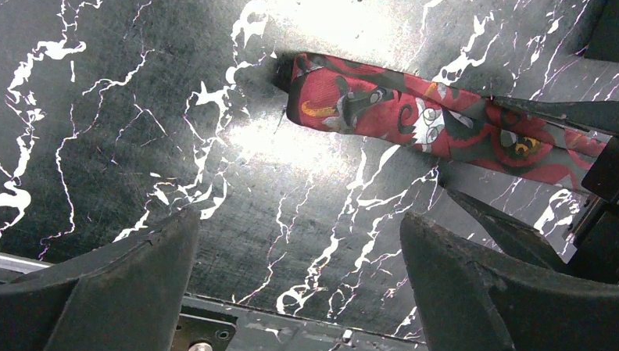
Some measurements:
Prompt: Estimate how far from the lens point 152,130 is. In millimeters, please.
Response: Roughly 207 mm.

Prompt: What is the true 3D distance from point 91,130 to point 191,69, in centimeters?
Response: Estimated: 7 cm.

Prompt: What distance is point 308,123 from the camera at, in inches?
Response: Estimated at 8 in.

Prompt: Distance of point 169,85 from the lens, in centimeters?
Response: Its depth is about 20 cm.

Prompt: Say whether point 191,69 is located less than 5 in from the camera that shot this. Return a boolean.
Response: False

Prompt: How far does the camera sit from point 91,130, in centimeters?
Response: Looks like 20 cm.

